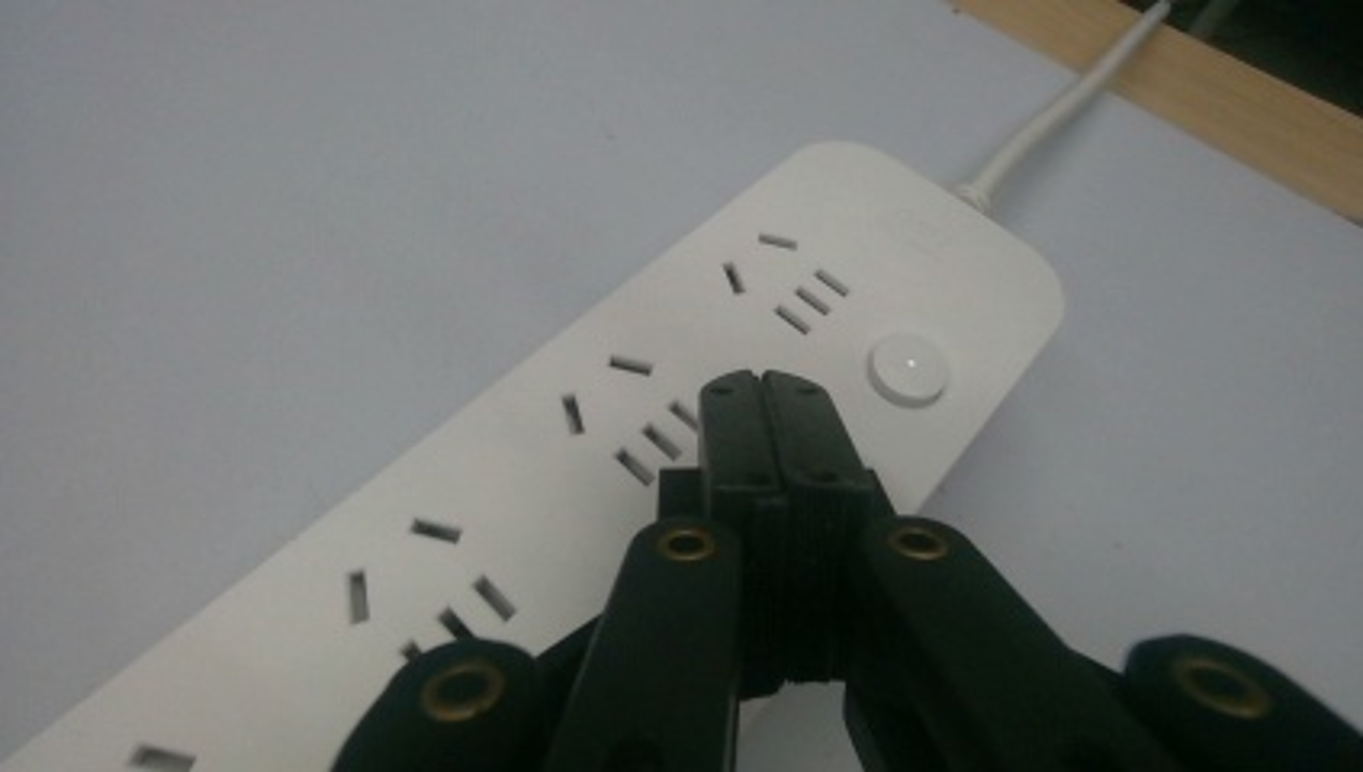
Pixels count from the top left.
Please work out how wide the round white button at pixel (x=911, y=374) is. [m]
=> 0.014 meters
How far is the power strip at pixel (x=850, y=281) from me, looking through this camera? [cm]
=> 13.8 centimeters
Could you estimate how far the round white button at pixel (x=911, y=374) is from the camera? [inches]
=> 5.0 inches
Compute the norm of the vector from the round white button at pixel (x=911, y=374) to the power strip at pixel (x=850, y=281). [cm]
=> 2.4 centimeters
